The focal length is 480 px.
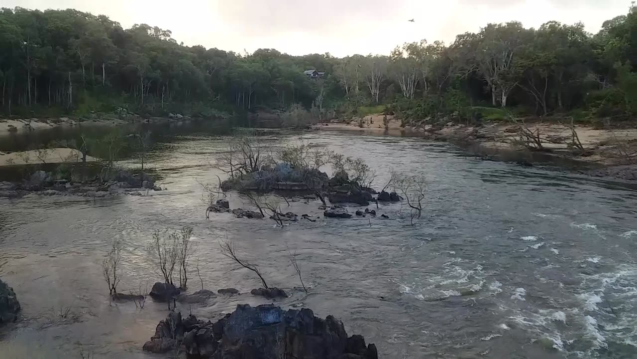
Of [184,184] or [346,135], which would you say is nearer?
[184,184]

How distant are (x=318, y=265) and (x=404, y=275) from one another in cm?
317

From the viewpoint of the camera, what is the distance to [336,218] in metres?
24.0

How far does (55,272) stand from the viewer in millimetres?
16578

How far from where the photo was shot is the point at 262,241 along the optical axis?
20484 millimetres

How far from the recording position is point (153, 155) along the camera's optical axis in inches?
1847

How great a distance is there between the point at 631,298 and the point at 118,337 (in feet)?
48.5

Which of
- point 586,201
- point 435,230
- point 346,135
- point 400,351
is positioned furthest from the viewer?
point 346,135

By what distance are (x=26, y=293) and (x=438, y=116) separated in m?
69.6

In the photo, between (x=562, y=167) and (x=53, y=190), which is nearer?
(x=53, y=190)

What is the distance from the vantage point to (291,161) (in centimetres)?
3228

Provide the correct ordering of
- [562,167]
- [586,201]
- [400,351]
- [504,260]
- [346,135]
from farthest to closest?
[346,135], [562,167], [586,201], [504,260], [400,351]

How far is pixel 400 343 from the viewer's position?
12125 mm

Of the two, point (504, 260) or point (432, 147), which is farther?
point (432, 147)

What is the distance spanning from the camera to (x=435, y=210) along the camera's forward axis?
25.6 metres

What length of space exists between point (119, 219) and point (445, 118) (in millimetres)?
60253

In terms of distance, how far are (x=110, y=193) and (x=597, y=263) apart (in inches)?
991

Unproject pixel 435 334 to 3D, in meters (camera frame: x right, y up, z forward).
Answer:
(3.04, -4.02, 12.57)

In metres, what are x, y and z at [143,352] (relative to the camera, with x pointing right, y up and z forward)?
(-4.15, -4.10, 11.47)

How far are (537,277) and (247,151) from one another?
22.0 m

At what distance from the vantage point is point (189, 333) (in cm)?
1124

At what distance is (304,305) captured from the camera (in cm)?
1422

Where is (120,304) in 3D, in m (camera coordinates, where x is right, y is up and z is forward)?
(-5.82, -3.68, 14.20)
